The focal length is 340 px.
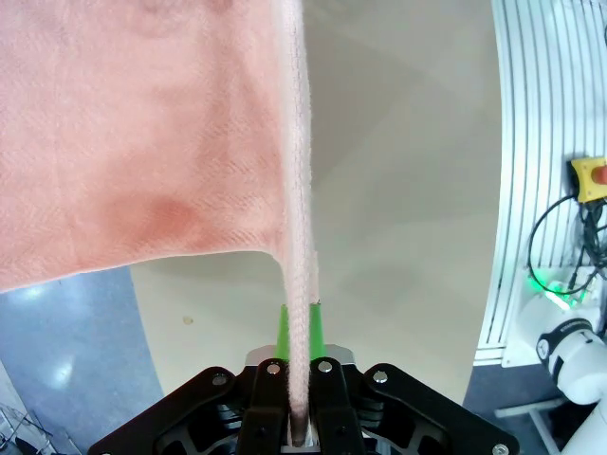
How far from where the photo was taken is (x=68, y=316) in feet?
5.874

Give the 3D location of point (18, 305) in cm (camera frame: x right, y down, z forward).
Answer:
(-210.3, 53.9, 188.3)

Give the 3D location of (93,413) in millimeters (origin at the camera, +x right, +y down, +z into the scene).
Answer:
(-1618, 1398, 2051)

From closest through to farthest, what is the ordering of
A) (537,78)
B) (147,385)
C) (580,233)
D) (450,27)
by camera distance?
(450,27) → (537,78) → (580,233) → (147,385)

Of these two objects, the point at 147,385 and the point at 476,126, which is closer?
the point at 476,126

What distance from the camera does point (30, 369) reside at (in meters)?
2.070

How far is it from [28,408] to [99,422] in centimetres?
108.1

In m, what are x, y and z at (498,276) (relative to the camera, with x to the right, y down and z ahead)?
(0.392, 0.087, 0.611)

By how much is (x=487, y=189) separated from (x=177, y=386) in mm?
664

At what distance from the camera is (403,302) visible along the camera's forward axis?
1.649 ft

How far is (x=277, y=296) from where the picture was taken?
1.731ft

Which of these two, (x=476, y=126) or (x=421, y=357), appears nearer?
(x=476, y=126)

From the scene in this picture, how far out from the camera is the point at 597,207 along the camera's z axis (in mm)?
514

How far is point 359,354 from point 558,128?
0.568 meters

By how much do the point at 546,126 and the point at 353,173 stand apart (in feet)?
1.374

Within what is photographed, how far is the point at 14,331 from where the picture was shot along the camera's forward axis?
1.982 metres

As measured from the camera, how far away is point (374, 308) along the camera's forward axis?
51.2 centimetres

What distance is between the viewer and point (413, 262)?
483 mm

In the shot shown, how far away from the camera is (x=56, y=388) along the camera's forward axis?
2.058 m

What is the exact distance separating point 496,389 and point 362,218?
1731 millimetres

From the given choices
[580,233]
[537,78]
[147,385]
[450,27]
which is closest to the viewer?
[450,27]

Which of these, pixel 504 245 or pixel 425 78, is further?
pixel 504 245

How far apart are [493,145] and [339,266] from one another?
0.286 m
